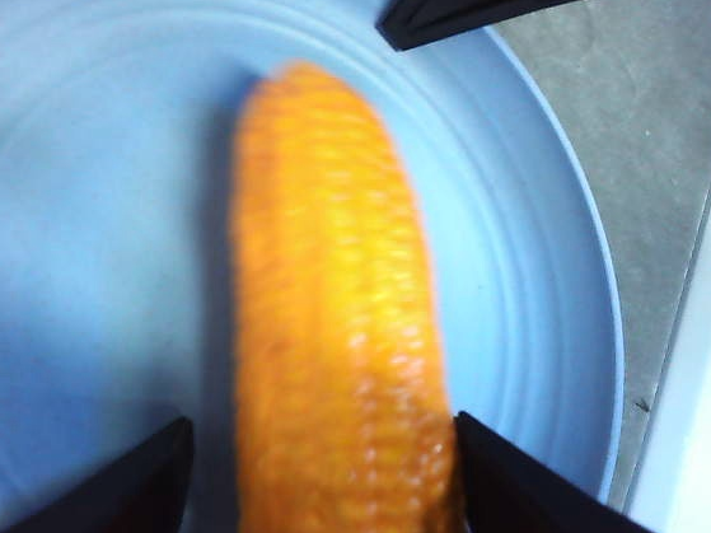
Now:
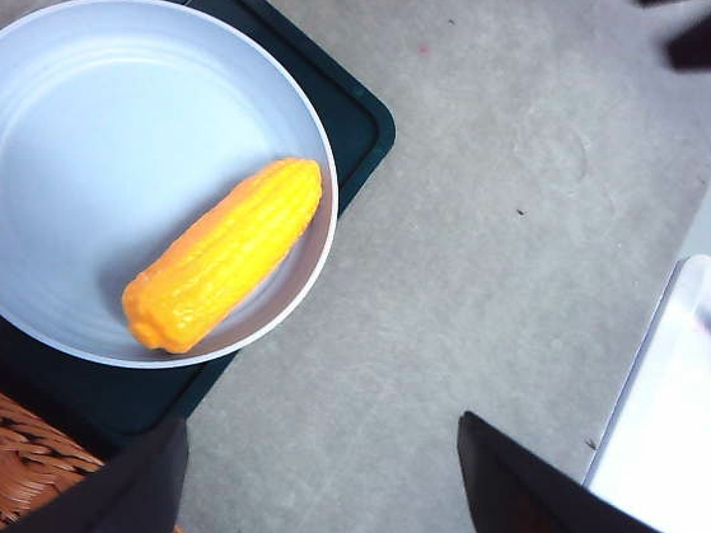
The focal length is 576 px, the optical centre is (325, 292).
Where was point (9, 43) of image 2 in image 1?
out of view
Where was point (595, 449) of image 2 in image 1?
[648, 415]
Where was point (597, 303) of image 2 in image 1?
[628, 212]
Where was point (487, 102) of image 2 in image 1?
out of view
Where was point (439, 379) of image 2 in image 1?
hidden
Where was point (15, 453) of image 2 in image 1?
out of view
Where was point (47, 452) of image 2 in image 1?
out of view
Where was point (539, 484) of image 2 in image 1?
on the gripper
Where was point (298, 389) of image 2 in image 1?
hidden
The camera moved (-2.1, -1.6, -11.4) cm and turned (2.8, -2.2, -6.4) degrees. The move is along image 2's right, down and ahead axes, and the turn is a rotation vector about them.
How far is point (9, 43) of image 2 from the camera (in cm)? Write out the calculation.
In image 1: out of view, so can't triangulate
Estimated depth ~ 29.7 cm
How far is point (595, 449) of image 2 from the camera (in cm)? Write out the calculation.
In image 1: (648, 415)
Lens distortion: small
Corrected for the turn = (648, 415) rotated by (-2.8, 2.2, 6.4) degrees = (664, 486)
Shift in x = 664 - 595 = 69 px
Pixels from centre = 664 - 325 = 339 px
Depth = (focal length * move right - pixels from centre * move ahead) / shift = (576 * (-2.1) - 339 * (-11.4)) / 69 = (-1209.6 - (-3864.6)) / 69 = 2655 / 69 = 38.5 cm
